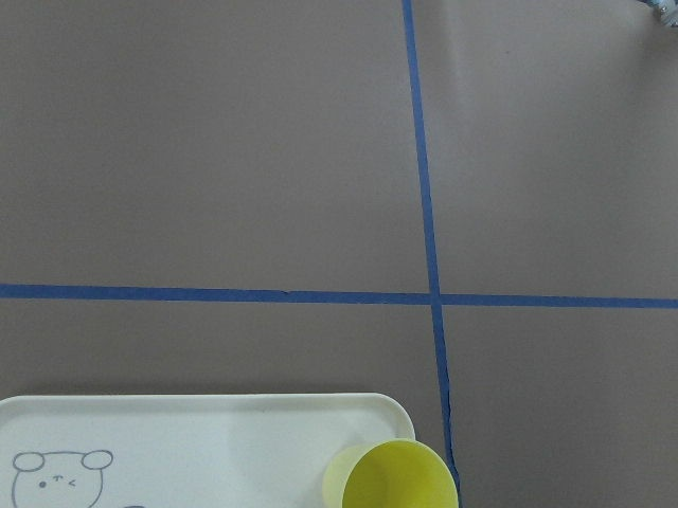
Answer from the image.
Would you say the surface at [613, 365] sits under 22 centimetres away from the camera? no
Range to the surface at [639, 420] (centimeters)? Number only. 45.9
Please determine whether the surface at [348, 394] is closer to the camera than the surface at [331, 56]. yes
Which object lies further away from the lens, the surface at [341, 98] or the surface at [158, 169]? surface at [341, 98]
